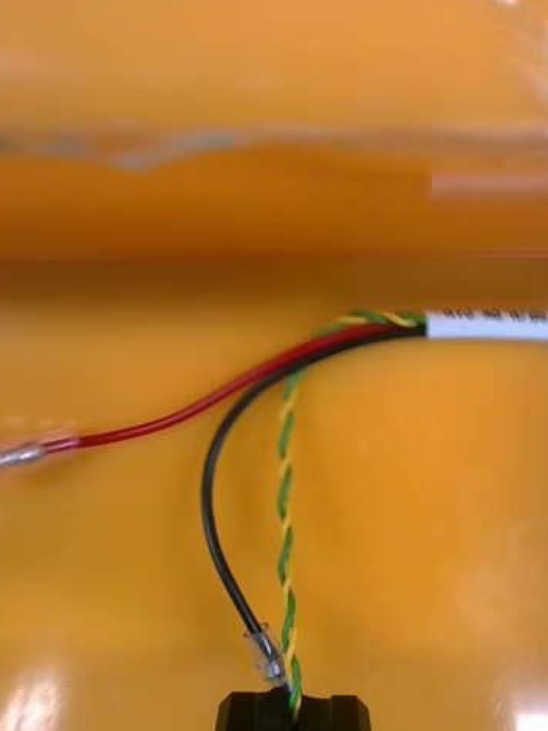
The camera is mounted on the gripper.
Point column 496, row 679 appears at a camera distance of 11.7 cm.
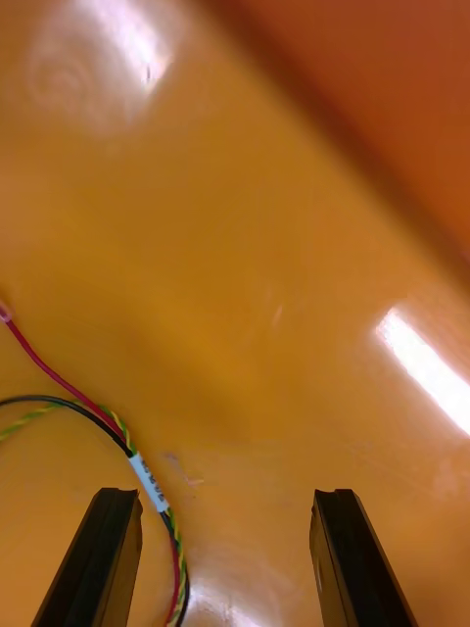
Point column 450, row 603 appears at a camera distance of 15.6 cm.
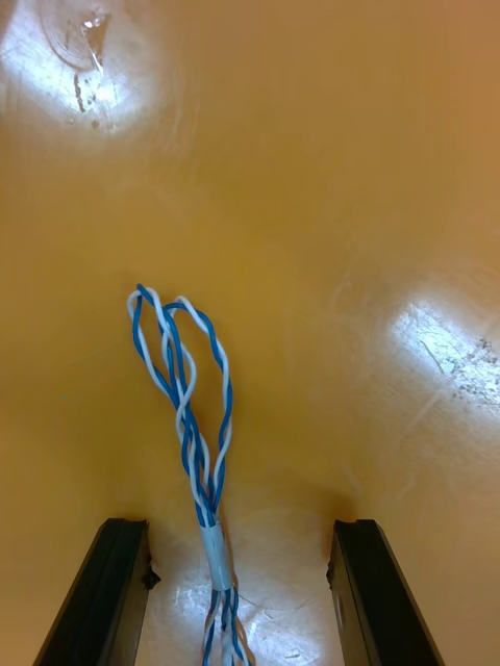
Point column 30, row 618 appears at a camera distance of 11.0 cm.
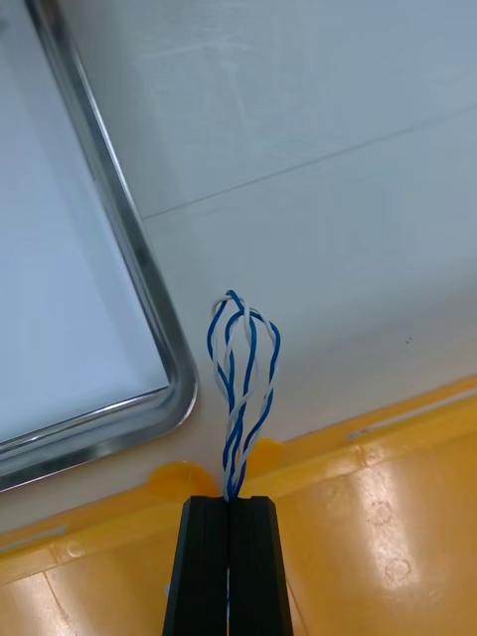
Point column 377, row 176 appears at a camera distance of 26.7 cm.
